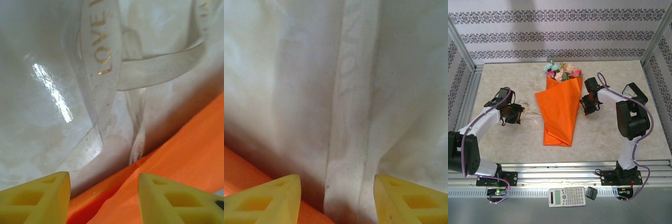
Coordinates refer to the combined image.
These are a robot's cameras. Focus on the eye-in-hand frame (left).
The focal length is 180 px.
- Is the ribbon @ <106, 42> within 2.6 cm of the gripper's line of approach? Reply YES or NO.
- NO
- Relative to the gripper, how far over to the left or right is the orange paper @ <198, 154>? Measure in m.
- About 0.131 m to the right, I think.
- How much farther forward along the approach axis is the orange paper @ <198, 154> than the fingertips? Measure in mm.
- Roughly 133 mm.
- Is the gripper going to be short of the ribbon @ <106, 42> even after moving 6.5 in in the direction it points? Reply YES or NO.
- NO
